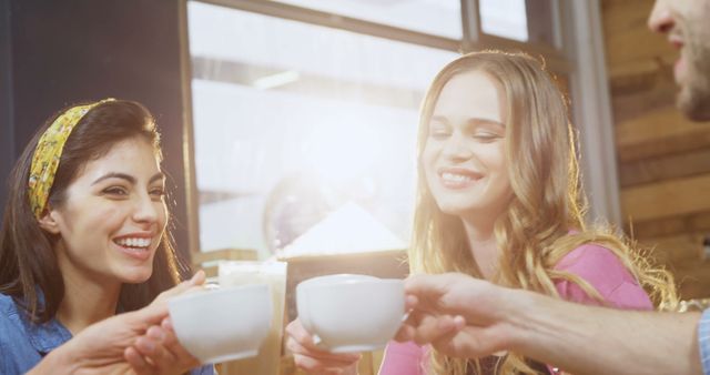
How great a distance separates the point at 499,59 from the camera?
66.6 inches

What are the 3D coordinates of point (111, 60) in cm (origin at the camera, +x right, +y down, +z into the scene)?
(-80, -42, 292)

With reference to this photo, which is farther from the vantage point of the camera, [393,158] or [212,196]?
[393,158]

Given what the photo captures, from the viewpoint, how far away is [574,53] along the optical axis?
498 cm

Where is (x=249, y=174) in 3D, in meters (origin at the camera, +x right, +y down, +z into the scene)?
(-0.49, -0.06, 4.12)

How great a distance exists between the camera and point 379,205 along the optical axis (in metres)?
4.36

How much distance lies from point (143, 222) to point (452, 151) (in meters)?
0.58

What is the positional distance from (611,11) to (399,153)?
1.45 meters

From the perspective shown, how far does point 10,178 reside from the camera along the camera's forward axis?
1739mm

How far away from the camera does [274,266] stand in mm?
1316

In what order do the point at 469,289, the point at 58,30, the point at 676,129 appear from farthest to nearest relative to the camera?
1. the point at 676,129
2. the point at 58,30
3. the point at 469,289

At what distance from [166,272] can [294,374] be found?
13.0 inches

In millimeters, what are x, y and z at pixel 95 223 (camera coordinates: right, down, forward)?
(-468, 65, 1612)

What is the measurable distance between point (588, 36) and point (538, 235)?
142 inches

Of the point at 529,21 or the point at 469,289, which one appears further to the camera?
the point at 529,21

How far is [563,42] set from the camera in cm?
498

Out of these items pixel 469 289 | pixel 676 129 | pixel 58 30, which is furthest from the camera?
pixel 676 129

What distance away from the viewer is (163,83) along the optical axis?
3.08 meters

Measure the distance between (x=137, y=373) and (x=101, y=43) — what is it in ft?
6.50

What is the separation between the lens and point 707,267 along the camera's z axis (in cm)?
432

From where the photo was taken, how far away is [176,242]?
3.05 m

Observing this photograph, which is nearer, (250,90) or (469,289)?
(469,289)

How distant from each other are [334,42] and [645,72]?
167 centimetres
